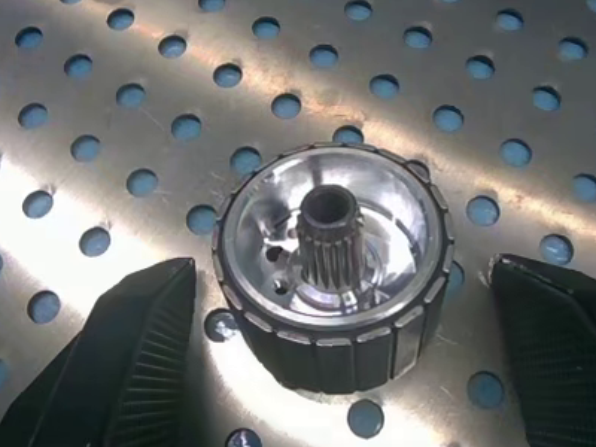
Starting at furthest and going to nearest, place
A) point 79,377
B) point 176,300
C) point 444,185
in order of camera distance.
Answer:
point 444,185 → point 176,300 → point 79,377

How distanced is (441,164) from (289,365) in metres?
0.054

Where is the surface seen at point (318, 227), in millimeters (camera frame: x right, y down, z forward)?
(3, 0, 86)

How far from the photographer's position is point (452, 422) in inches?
3.96

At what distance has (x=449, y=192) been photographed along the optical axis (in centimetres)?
12.0

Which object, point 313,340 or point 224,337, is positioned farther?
point 224,337

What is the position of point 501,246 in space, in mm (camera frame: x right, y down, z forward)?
(39, 4, 115)

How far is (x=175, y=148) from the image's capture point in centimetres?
12.4

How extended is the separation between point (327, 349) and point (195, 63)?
7.7 cm

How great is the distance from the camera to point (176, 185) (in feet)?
0.396

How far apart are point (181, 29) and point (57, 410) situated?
0.325 ft

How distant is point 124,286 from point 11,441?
1.10 inches

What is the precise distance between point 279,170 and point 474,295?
0.144 ft

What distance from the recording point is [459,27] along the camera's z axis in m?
0.134

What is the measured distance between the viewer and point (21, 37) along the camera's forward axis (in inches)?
5.39

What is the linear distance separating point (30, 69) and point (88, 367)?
0.090 metres

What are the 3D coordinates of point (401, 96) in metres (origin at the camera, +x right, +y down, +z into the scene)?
(0.022, -0.028, 0.129)

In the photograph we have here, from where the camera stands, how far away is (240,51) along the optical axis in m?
0.134

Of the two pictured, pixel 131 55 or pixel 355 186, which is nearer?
pixel 355 186

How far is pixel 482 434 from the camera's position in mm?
100

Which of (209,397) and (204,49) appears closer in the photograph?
(209,397)

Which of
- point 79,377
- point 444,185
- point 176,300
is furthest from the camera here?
point 444,185

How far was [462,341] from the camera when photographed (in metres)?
0.106
